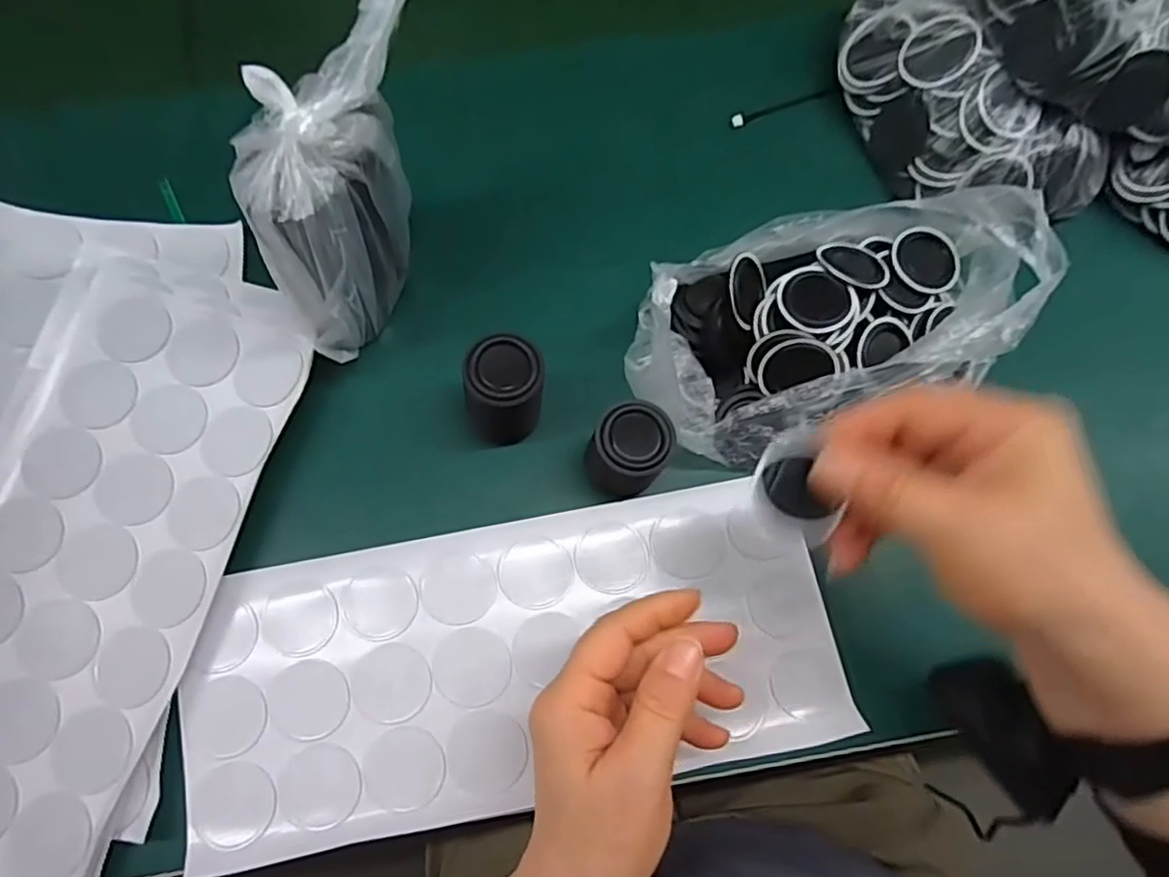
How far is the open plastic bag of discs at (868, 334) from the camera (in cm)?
33.7
